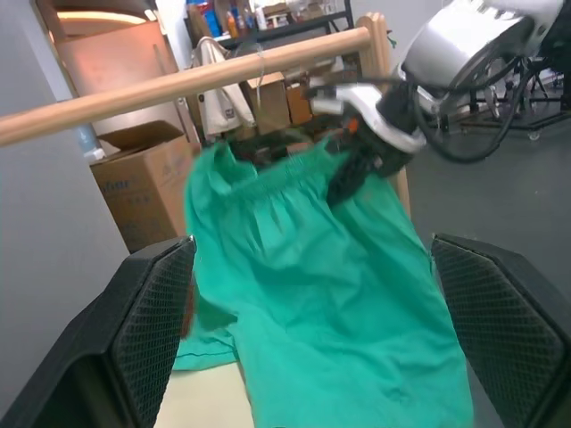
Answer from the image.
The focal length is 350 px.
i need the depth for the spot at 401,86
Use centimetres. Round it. 30
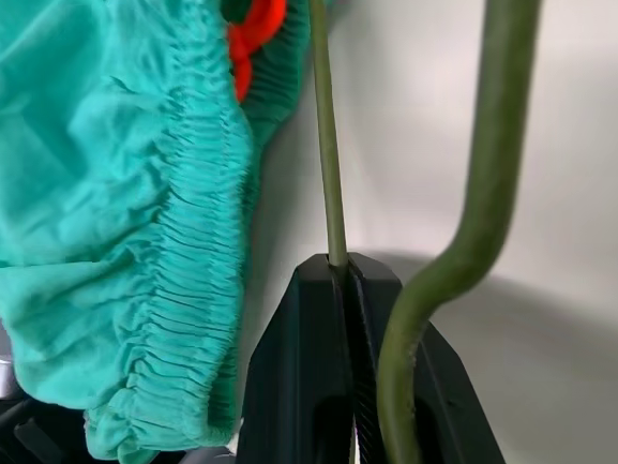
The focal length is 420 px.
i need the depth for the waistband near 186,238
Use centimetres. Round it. 10
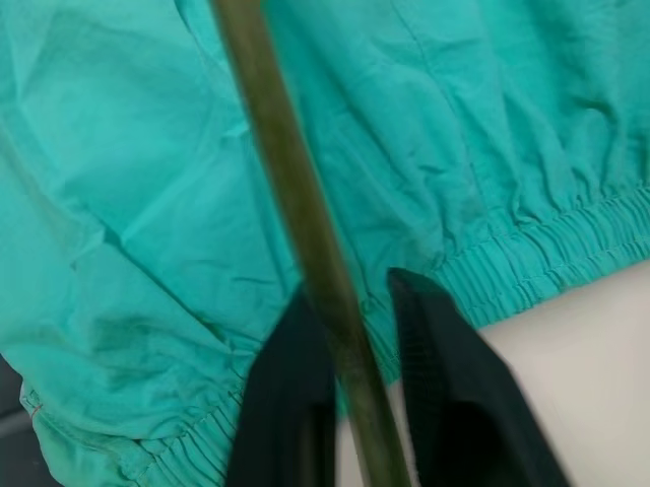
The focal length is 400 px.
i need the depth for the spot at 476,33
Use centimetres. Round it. 11
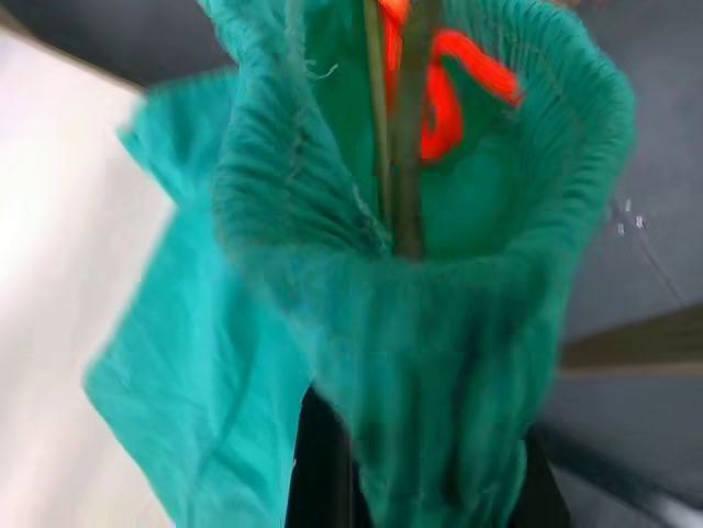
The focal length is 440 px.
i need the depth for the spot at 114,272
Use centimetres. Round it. 28
